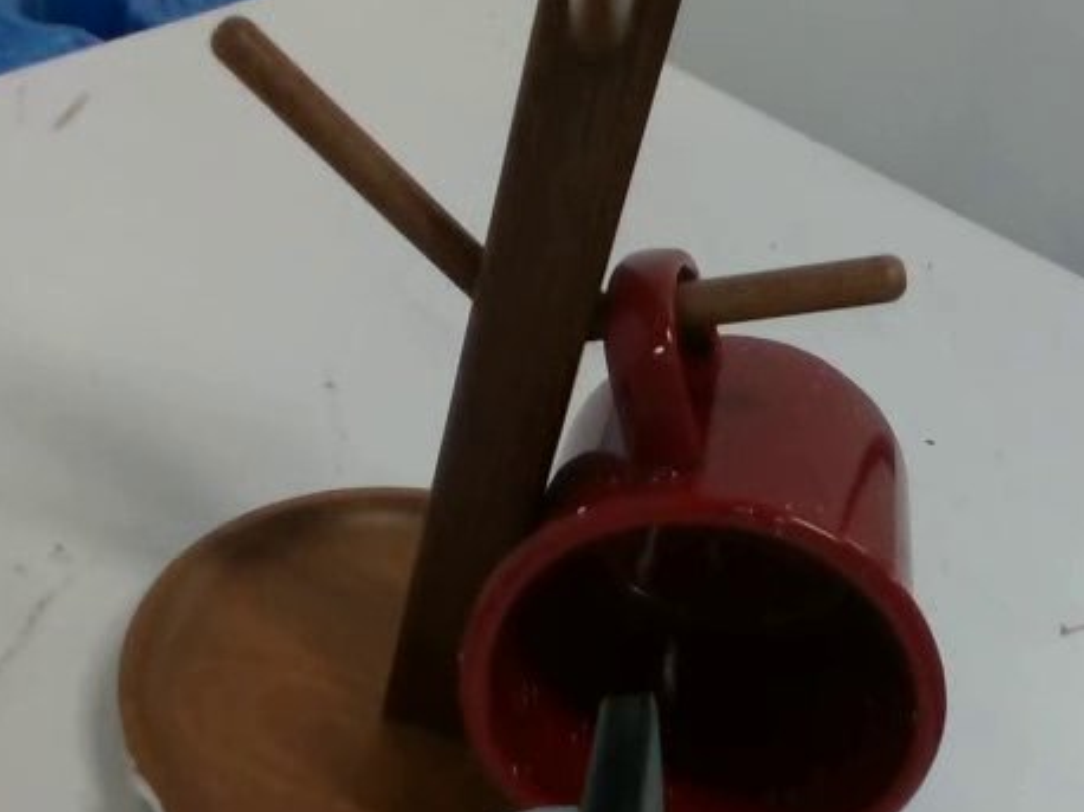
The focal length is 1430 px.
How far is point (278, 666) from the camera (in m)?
0.36
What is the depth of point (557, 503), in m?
0.29
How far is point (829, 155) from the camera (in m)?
0.73
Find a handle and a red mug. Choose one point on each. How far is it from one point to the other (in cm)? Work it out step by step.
Handle: pixel (663, 382), depth: about 27.9 cm
Red mug: pixel (715, 559), depth: about 36.0 cm
Offset across the image: about 3.6 cm
Depth offset = 36.0 - 27.9 = 8.1 cm
Total distance = sqrt(offset across the image^2 + depth offset^2) = sqrt(3.6^2 + 8.1^2) = 8.9 cm
